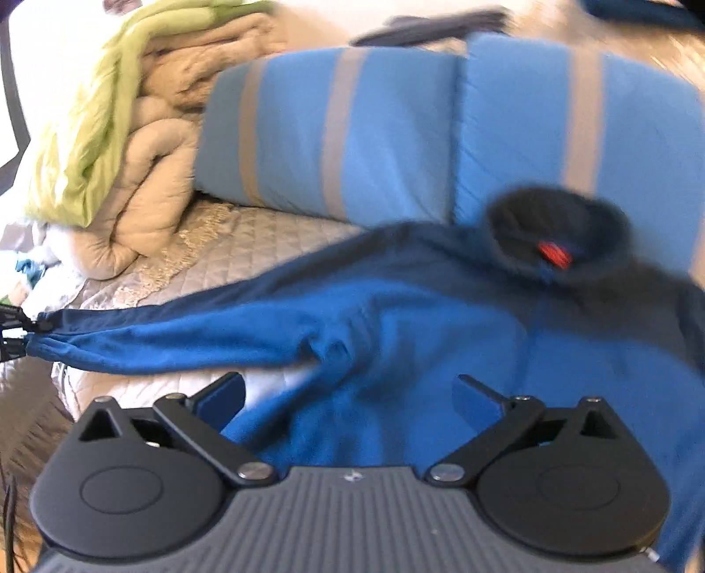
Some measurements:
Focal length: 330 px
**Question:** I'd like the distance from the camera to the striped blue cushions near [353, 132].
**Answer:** 0.489m

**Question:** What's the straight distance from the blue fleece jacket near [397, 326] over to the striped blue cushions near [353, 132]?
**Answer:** 0.343m

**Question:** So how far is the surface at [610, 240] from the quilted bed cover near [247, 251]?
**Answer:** 0.575m

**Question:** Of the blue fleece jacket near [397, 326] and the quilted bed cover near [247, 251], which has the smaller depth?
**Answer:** The blue fleece jacket

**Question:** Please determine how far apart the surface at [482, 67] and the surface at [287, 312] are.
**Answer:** 0.434m

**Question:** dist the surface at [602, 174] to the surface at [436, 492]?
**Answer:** 0.435m

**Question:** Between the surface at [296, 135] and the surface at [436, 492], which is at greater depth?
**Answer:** The surface at [296, 135]

